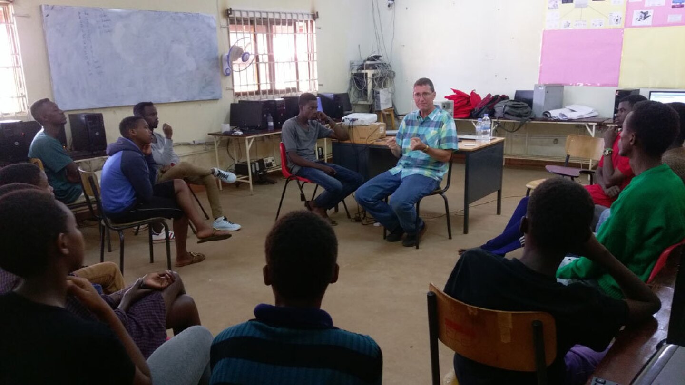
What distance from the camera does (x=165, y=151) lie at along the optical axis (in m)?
4.59

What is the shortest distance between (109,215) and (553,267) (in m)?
2.96

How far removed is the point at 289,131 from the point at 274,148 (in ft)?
8.13

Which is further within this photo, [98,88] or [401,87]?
[401,87]

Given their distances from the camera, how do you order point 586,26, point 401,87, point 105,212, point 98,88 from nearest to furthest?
1. point 105,212
2. point 98,88
3. point 586,26
4. point 401,87

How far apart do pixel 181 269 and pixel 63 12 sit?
286 centimetres

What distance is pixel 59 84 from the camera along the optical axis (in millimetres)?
4770

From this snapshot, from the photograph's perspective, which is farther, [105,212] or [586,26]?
[586,26]

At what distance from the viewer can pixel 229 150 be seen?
6398 mm

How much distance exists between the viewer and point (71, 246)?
118 centimetres

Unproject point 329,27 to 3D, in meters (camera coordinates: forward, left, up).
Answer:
(7.45, 0.19, 2.44)

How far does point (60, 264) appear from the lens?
1.17m

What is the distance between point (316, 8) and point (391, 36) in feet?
4.51

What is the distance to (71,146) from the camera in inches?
190

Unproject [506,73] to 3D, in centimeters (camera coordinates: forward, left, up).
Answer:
(701, -228, 165)

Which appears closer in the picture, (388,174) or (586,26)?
(388,174)

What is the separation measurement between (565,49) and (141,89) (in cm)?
520

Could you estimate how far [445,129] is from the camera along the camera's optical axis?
391 cm

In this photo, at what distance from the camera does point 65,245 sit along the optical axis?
116 cm

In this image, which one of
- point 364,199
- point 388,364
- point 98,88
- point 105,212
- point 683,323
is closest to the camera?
point 683,323

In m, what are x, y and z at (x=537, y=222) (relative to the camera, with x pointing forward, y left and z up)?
(1.37, -0.53, -0.08)

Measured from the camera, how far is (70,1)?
4777 mm

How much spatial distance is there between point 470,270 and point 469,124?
6211 millimetres
